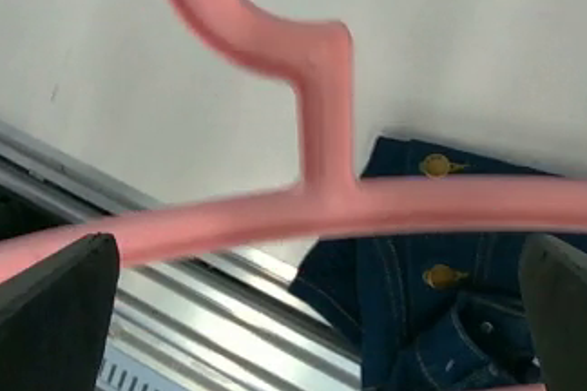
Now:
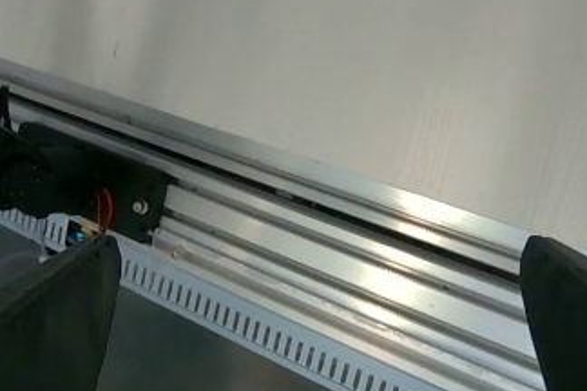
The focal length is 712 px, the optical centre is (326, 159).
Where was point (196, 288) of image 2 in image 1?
[132, 370]
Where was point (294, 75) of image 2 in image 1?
[264, 162]
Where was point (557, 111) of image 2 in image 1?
hidden
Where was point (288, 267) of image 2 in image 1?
[240, 362]
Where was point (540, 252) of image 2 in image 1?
on the gripper
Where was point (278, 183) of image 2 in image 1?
[234, 273]
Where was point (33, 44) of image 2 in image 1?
out of view
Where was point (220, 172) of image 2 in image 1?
hidden
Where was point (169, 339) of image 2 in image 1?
out of view
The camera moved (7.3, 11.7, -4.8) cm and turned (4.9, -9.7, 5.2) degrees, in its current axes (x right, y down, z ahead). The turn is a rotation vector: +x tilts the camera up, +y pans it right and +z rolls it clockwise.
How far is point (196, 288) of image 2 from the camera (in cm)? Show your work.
In image 1: (132, 370)
Lens distortion: small
Corrected for the turn = (132, 370) rotated by (-4.9, 9.7, -5.2) degrees = (275, 442)
Disparity in y = 442 - 288 = 154 px
Pixels from centre = 442 - 159 = 283 px
Depth = (focal length * move down - pixels from centre * move ahead) / disparity = (712 * 11.7 - 283 * (-4.8)) / 154 = (8330.4 - (-1358.4)) / 154 = 9688.8 / 154 = 62.9 cm
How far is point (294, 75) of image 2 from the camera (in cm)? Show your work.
In image 1: (264, 162)
Lens distortion: small
Corrected for the turn = (264, 162) rotated by (-4.9, 9.7, -5.2) degrees = (388, 223)
Disparity in y = 223 - 75 = 148 px
Pixels from centre = 223 - 159 = 64 px
Depth = (focal length * move down - pixels from centre * move ahead) / disparity = (712 * 11.7 - 64 * (-4.8)) / 148 = (8330.4 - (-307.2)) / 148 = 8637.6 / 148 = 58.4 cm
